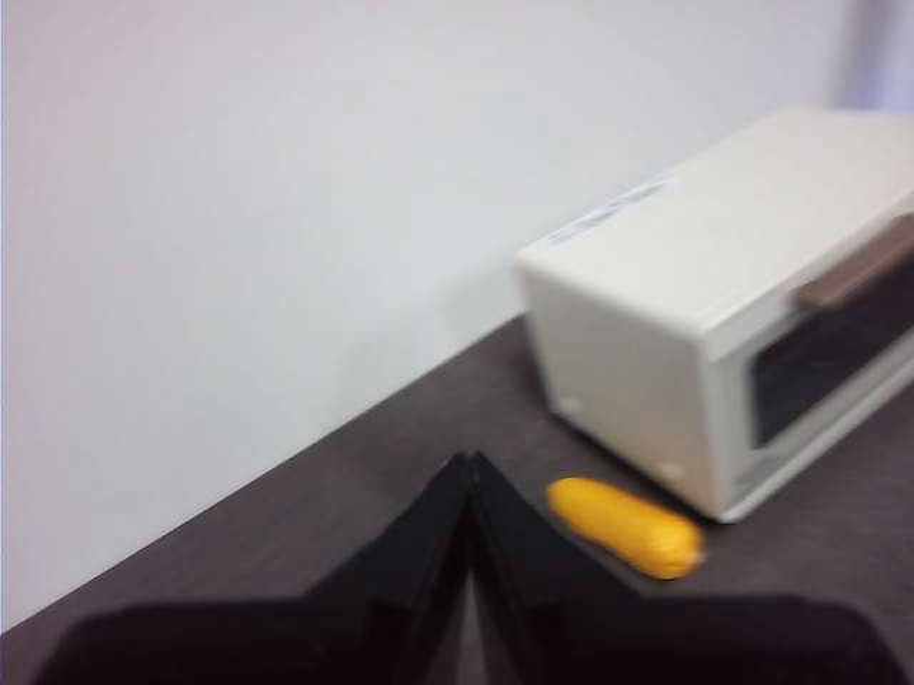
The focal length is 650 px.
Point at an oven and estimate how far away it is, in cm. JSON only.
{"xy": [714, 316], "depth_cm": 42.3}
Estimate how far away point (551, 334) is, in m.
0.535
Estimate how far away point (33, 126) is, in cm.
51.3
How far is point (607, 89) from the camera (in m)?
0.830
